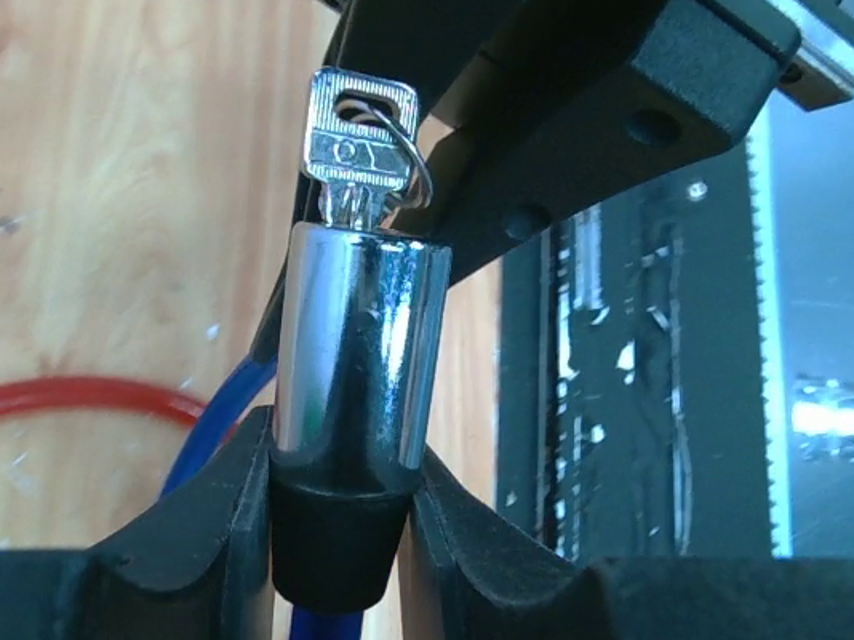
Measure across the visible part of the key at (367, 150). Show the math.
Real size ≈ 1.6 cm
Edge pixels: (305, 143), (406, 155)
Size in the image = √((406 - 305)² + (155 - 143)²) = 102 px
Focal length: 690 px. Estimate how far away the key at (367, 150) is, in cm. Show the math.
Distance from the camera = focal length · real size / size in the image = 690 · 1.6 / 102 = 10.8 cm
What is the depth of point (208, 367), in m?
0.308
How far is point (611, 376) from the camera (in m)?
0.348
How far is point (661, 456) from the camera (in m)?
0.343
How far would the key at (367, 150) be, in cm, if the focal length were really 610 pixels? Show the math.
Distance from the camera = focal length · real size / size in the image = 610 · 1.6 / 102 = 9.6 cm
